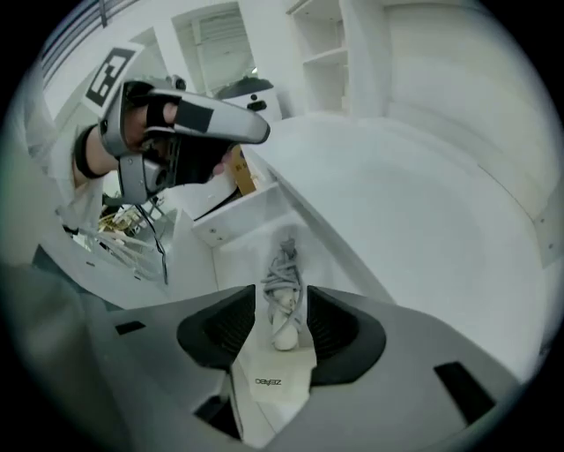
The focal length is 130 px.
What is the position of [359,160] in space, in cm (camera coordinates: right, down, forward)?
(13.0, -10.9, 19.3)

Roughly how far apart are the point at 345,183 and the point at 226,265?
0.27 meters

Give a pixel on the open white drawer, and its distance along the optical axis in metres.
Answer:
[232,221], 0.278 metres

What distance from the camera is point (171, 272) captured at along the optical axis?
149 millimetres

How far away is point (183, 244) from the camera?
198 mm

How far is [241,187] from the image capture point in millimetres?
943

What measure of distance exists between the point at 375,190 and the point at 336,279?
155 mm

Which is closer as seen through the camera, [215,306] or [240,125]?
[215,306]

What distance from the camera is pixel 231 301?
66 mm

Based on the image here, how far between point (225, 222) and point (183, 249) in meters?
0.10

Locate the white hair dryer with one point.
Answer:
[270,375]

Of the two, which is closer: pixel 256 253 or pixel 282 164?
pixel 282 164

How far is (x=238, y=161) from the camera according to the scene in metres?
0.81

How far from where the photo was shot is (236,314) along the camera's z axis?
0.07 metres

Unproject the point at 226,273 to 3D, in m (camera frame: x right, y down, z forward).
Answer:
(-0.118, 0.102, 0.257)

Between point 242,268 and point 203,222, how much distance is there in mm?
125

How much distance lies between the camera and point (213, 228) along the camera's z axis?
0.27 meters

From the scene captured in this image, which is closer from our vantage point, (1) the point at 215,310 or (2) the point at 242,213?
(1) the point at 215,310

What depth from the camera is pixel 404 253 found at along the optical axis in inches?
3.63
